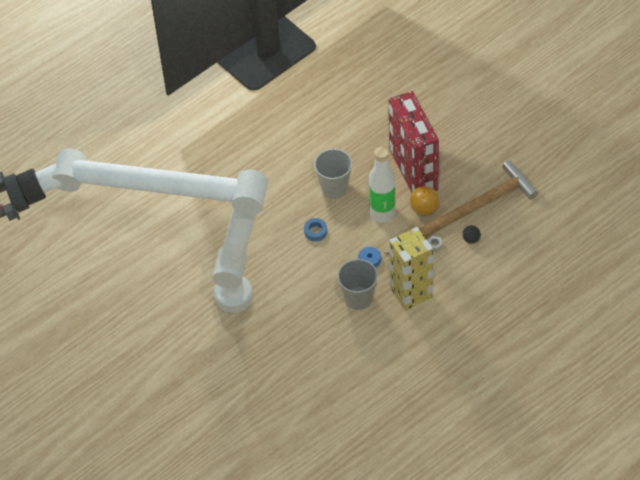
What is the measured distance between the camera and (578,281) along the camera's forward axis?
4.592m

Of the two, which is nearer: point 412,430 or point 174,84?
point 412,430

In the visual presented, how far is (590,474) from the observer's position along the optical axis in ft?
14.128

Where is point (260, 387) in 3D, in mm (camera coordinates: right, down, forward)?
(-132, 327, 4465)

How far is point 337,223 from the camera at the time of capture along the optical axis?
15.466 ft

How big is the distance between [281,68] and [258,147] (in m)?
0.243

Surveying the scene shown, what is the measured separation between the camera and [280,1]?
16.171 ft

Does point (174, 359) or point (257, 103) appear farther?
point (257, 103)

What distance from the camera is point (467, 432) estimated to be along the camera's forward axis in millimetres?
4378

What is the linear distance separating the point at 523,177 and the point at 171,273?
2.806ft

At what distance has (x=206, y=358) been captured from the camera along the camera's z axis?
4.515 meters

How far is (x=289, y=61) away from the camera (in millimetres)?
4992

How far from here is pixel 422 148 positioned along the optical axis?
15.092 ft

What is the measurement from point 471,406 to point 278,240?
627mm

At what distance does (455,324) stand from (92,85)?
113.2 centimetres

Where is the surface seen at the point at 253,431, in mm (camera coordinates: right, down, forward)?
(-145, 418, 4402)

